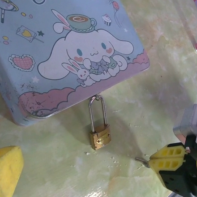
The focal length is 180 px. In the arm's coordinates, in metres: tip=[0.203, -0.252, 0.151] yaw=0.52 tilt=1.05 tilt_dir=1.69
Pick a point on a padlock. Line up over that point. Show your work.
Padlock: pixel (100, 136)
Where the gripper would land: (41, 155)
Offset right in the picture ≈ 0.066 m
Offset up in the picture ≈ 0.025 m
Picture right, in the arm's axes = (cos(yaw), sin(yaw)) = (cos(0.52), sin(0.52)) = (0.868, 0.497)
Picture up, in the arm's axes = (-sin(yaw), cos(yaw)) = (-0.497, 0.868)
Move = offset right * picture right + offset up * picture up = 0.066 * (0.868, 0.497) + 0.025 * (-0.497, 0.868) = (0.045, 0.055) m
New position = tip + move = (0.203, -0.252) + (0.045, 0.055) = (0.248, -0.197) m
Length of the move = sqrt(0.045^2 + 0.055^2) = 0.071 m
Lined up to begin with (within 0.02 m)? 0.071 >= 0.02, so no
